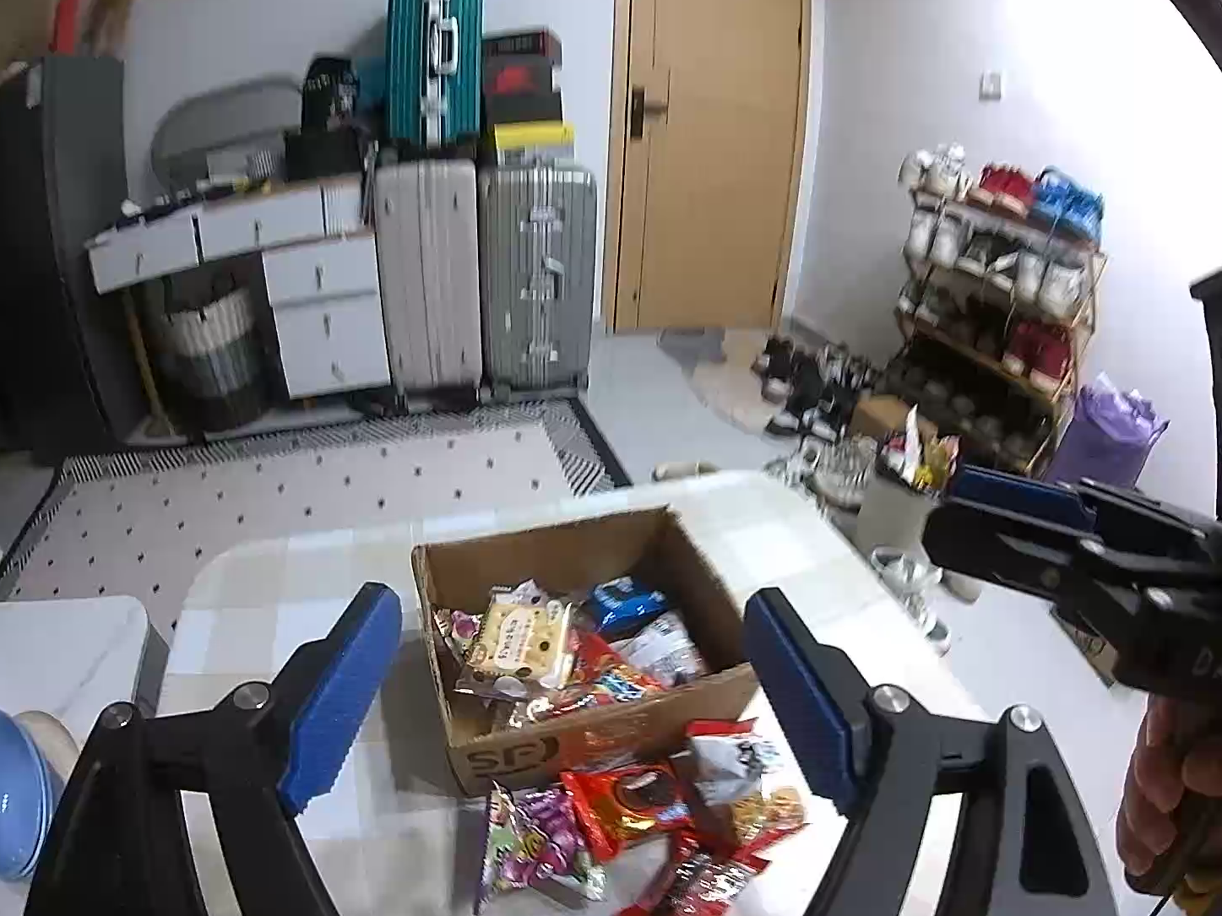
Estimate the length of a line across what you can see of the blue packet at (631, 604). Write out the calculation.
Actual size ≈ 6.2 cm
Opposite edges: (592, 619), (661, 594)
Size in pixels = √((661 - 592)² + (619 - 594)²) = 73 px
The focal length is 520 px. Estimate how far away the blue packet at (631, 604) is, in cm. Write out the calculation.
Distance from the camera = focal length · actual size / size in pixels = 520 · 6.2 / 73 = 44.2 cm
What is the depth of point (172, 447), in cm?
146.6
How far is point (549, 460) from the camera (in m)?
1.517
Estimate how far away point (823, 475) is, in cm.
141.1
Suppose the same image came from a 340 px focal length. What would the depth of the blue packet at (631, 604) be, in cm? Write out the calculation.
Distance from the camera = focal length · actual size / size in pixels = 340 · 6.2 / 73 = 28.9 cm
